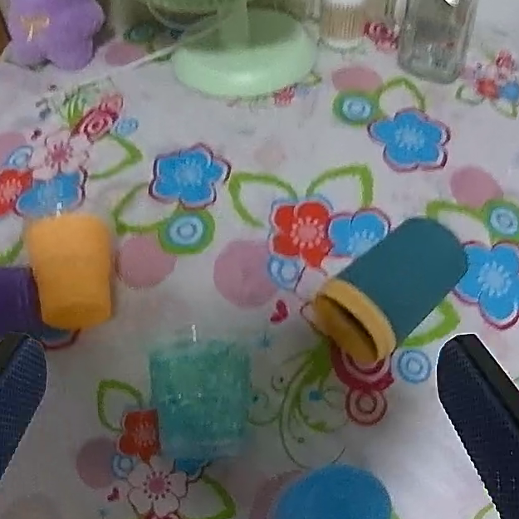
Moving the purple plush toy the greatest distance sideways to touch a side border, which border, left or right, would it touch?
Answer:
Right
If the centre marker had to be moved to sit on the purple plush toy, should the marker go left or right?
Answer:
Left
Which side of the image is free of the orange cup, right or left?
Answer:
Right
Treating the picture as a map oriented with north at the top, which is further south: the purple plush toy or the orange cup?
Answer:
The orange cup
